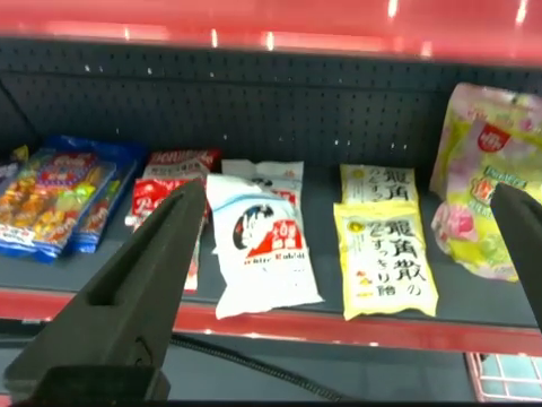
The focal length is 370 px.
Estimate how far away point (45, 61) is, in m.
0.554
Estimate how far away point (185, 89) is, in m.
0.576
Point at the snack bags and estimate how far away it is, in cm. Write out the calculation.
Position in the image: (386, 254)
Opposite edges: (341, 264), (425, 255)
Size in the image = √((425 − 341)² + (264 − 255)²) = 84 px
True size ≈ 12.3 cm
Depth = focal length × true size / size in the image = 370 × 12.3 / 84 = 54.2 cm
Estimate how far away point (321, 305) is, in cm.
49.8
